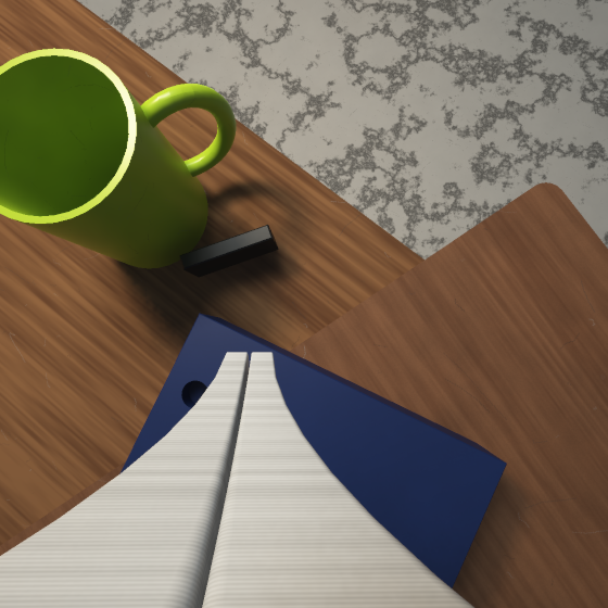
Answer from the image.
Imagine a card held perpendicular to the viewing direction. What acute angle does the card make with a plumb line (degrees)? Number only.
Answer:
84
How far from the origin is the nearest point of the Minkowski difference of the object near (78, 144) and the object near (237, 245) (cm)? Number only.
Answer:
0.9
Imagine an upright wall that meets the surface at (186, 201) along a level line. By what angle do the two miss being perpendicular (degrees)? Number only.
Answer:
90
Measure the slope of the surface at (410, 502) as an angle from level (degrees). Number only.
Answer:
0
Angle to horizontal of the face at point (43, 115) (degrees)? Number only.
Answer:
90
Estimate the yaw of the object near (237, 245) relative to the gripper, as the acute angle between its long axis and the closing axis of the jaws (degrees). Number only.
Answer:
19
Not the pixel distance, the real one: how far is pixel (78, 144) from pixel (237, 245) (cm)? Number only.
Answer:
10.2
